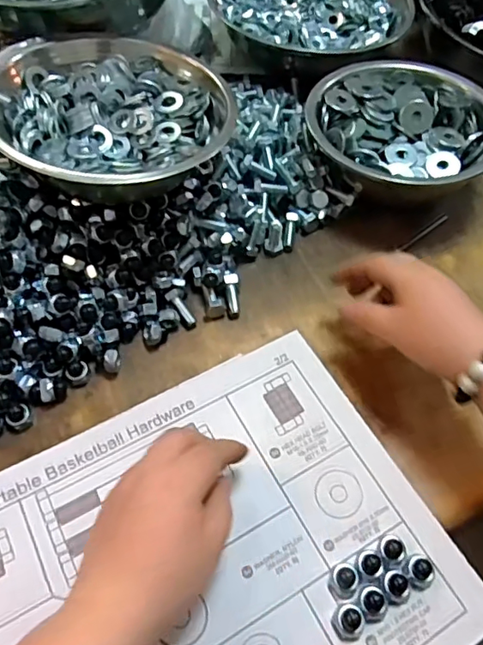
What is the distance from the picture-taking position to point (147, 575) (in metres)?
0.264

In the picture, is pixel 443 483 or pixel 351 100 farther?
pixel 351 100

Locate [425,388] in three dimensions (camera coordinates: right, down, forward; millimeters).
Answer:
(138, 50, 413)

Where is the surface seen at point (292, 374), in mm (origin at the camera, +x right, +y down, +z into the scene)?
(38, 38, 404)

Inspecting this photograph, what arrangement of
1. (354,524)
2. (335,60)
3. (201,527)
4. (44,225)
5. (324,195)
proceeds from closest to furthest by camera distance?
(201,527) → (354,524) → (44,225) → (324,195) → (335,60)

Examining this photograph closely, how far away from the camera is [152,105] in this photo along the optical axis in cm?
43.6

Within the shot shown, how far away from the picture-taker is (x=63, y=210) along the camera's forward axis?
40.6 centimetres

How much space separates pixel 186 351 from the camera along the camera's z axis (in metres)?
0.423

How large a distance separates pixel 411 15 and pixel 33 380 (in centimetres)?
54.1

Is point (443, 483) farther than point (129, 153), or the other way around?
point (129, 153)

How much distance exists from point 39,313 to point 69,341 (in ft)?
0.094

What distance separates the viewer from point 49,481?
0.358 meters

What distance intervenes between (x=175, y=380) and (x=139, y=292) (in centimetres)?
7.5

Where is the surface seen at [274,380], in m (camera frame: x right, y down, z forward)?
(0.024, 0.042, 0.402)

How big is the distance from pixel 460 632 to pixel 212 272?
286 millimetres

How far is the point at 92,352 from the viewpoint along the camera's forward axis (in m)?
0.404

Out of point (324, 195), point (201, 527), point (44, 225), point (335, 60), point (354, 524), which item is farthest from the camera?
point (335, 60)

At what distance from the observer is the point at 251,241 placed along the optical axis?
462mm

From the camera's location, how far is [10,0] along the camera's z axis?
0.456 meters

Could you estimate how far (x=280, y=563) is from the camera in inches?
13.38

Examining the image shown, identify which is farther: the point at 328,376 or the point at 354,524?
the point at 328,376

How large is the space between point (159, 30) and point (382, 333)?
39.6 centimetres

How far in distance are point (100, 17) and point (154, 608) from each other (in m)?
0.468
